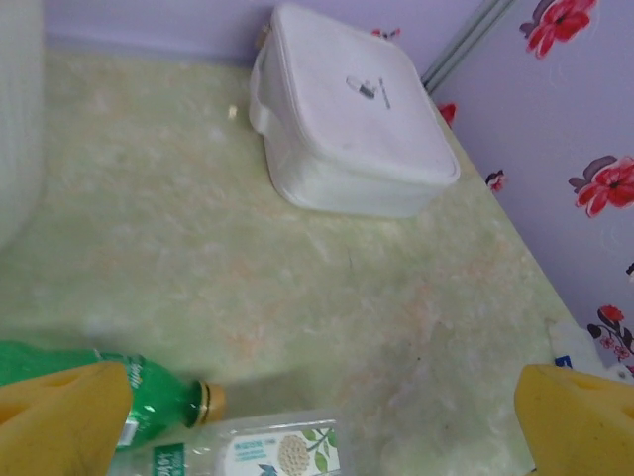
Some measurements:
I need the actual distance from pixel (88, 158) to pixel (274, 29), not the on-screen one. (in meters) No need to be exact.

Approximately 0.25 m.

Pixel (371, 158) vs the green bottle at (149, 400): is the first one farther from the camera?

Yes.

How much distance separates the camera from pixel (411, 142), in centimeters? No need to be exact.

46 cm or so.

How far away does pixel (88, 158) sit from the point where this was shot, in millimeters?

I'd say 363 mm.

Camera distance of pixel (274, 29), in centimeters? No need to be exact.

Approximately 45 cm.

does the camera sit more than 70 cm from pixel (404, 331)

No.

